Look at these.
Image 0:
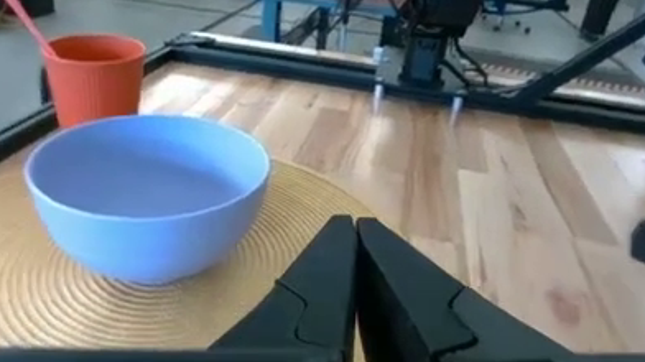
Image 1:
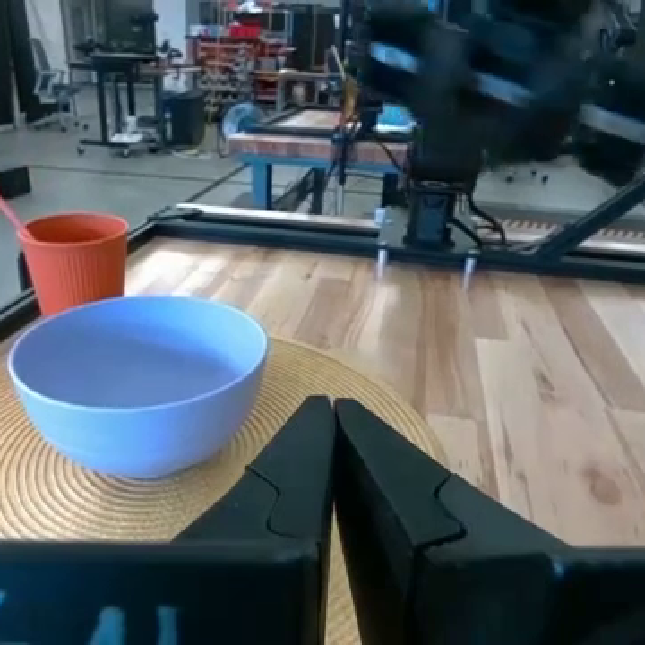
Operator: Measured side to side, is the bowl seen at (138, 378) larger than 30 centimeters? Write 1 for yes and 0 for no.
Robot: 0
